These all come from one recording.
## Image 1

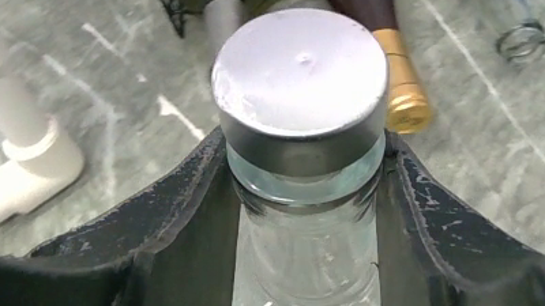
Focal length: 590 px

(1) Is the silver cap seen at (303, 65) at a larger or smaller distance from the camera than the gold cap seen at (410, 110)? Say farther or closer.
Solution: closer
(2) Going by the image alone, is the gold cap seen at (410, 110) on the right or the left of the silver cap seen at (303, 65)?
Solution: right
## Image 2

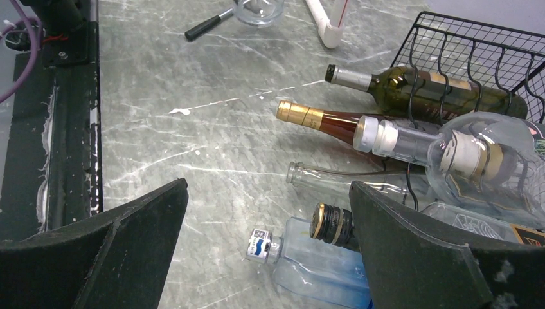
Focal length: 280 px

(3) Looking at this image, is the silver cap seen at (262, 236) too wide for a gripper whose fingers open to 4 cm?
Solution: no
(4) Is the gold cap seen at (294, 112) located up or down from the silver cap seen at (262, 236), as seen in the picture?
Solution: up
